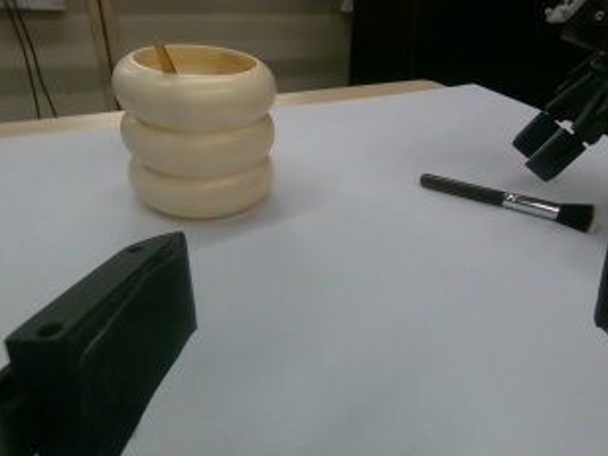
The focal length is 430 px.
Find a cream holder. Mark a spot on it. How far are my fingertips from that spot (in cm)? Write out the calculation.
Where the fingertips would meet: pixel (387, 247), depth ≈ 11.4 cm
Cream holder: pixel (198, 129), depth ≈ 25.9 cm
Ahead = object depth - fingertip depth = 25.9 - 11.4 = 14.5 cm
Right of the fingertips ≈ -10.3 cm
Down from the fingertips ≈ -6.2 cm
Distance = √(ahead² + right² + down²) = √(14.5² + (-10.3)² + (-6.2)²) = 18.8 cm
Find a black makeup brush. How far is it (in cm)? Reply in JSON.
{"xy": [571, 214], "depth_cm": 35.2}
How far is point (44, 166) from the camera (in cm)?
33.3
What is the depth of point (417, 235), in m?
0.317
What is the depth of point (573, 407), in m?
0.209
